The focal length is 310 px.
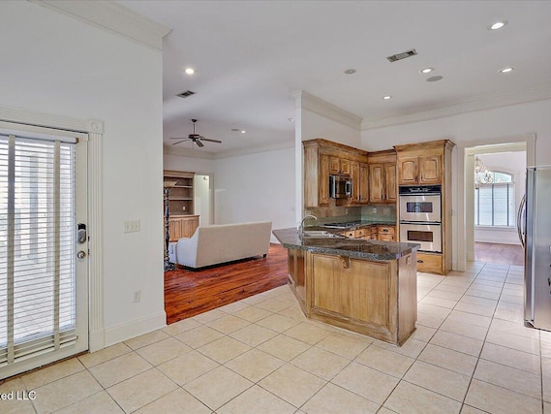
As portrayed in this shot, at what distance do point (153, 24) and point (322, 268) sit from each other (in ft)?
10.0

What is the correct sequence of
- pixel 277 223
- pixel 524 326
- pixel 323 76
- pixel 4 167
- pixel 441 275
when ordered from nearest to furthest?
pixel 4 167 < pixel 524 326 < pixel 323 76 < pixel 441 275 < pixel 277 223

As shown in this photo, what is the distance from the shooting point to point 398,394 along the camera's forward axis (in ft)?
7.24

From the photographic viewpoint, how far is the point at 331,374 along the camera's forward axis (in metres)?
2.43

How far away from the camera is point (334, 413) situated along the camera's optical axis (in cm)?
199

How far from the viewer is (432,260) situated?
560cm

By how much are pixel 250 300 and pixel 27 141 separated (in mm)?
3037

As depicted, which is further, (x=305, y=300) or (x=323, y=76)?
(x=323, y=76)

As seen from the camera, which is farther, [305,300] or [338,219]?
[338,219]

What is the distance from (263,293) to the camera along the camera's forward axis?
4520mm

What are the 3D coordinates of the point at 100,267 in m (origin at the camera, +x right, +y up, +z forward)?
(-1.61, -0.55, 2.77)

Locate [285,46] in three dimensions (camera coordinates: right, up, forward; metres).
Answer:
(0.11, 1.87, 3.60)

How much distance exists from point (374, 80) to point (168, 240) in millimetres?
4872

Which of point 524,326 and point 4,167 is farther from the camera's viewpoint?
point 524,326

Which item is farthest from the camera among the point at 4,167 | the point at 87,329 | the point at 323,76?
the point at 323,76

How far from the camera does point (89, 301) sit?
271 centimetres

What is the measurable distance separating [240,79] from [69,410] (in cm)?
420

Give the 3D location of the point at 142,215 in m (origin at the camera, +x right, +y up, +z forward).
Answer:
(-1.35, -0.09, 3.08)

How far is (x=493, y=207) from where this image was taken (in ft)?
32.1

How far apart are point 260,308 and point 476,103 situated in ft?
16.9

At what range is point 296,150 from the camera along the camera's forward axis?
17.4 feet

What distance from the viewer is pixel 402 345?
2909 millimetres

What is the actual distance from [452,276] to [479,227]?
18.1 feet
